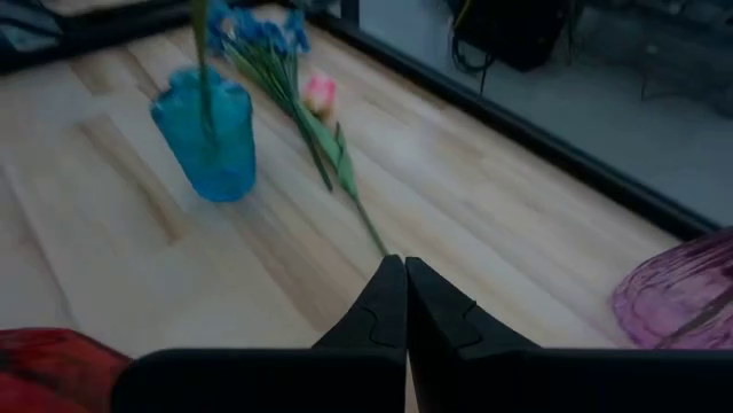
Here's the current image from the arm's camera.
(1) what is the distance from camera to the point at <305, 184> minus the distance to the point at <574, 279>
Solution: It's 4.6 cm deeper.
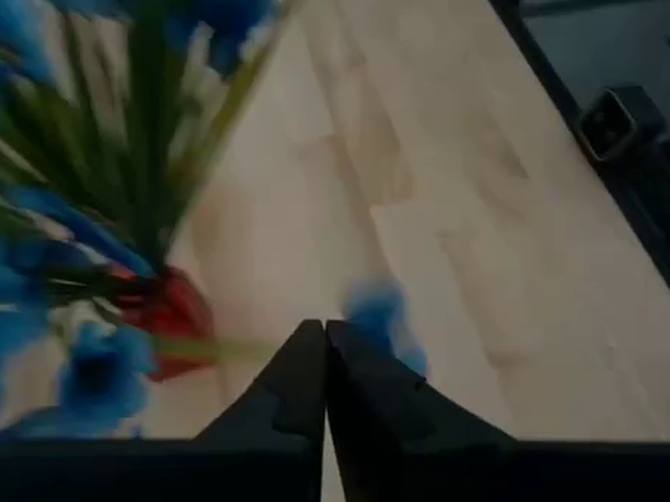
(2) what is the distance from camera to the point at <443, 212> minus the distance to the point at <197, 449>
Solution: It's 36.2 cm deeper.
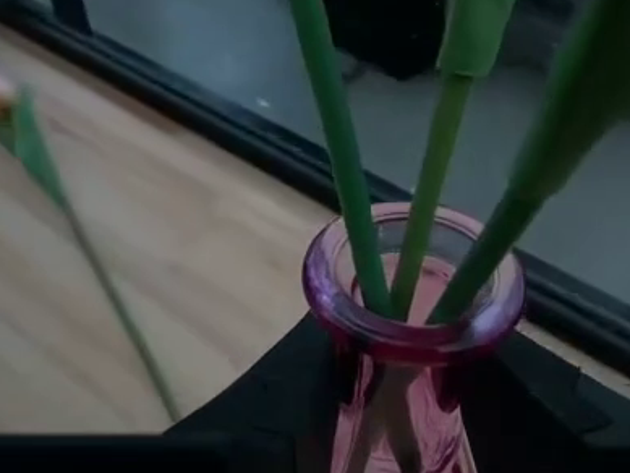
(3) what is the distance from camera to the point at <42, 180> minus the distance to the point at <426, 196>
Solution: It's 26.9 cm deeper.
